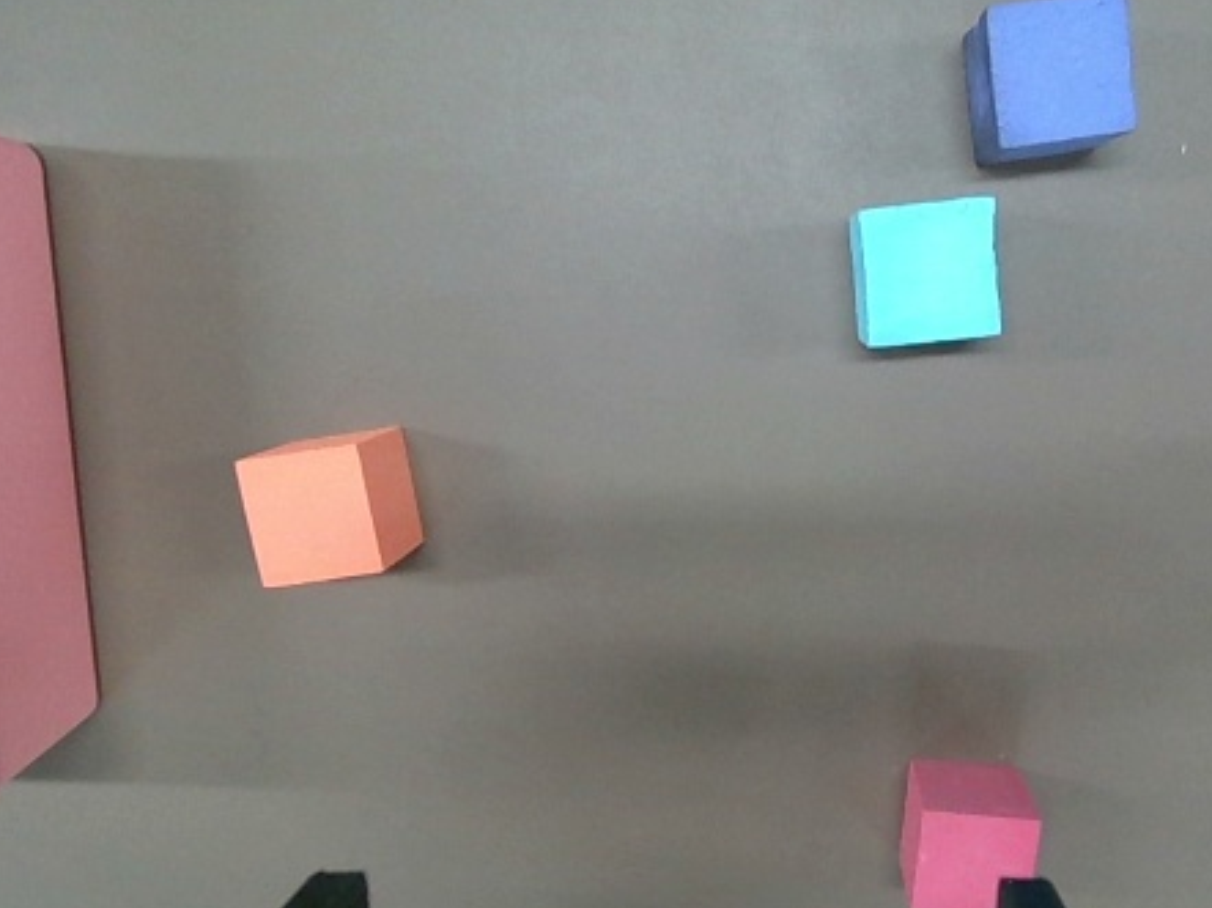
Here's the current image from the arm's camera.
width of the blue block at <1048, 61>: 3 in
